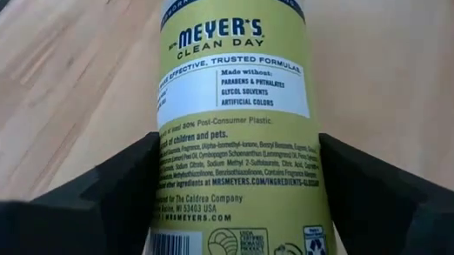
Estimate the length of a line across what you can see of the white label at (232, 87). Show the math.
Real span ≈ 5.1 cm
Endpoints: (159, 93), (304, 82)
Span in pixels = sqrt((304 - 159)^2 + (93 - 82)^2) = 145 px
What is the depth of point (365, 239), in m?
0.075
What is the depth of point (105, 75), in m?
0.175
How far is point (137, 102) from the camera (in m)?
0.169
